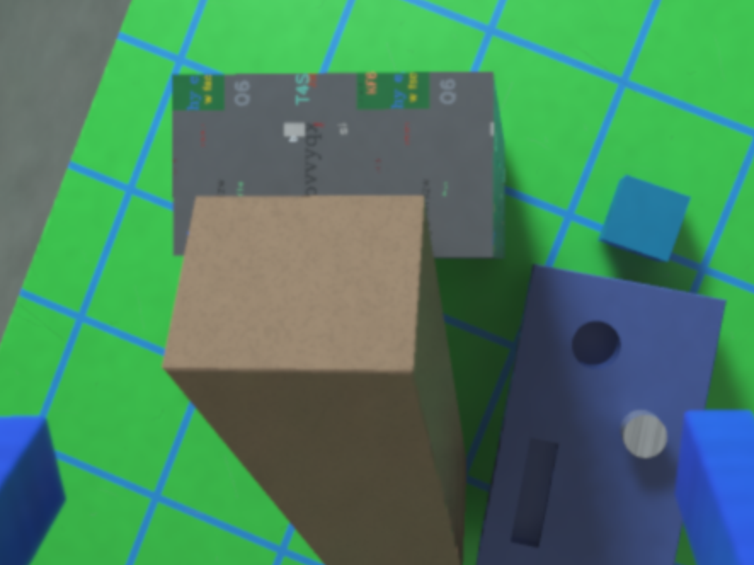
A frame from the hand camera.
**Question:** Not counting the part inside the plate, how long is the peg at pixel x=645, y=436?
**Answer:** Approx. 0.011 m.

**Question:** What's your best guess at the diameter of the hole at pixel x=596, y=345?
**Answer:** Approx. 0.017 m.

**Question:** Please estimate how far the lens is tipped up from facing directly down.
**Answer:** Approx. 9°.

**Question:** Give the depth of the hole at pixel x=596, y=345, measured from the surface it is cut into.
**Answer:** Approx. 0.014 m.

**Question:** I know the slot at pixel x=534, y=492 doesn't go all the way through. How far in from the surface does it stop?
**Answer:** Approx. 0.008 m.

